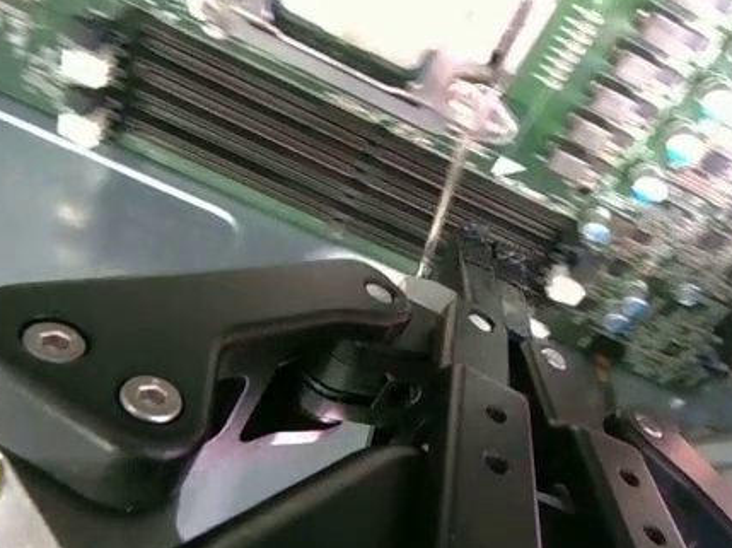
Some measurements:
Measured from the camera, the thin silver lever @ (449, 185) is 0.21 metres away.
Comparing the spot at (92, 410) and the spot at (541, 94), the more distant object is the spot at (541, 94).
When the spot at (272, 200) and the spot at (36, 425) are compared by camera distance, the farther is the spot at (272, 200).
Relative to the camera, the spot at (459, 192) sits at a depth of 0.21 metres.
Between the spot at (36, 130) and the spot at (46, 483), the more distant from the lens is the spot at (36, 130).
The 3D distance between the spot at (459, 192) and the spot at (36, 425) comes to 0.16 metres.
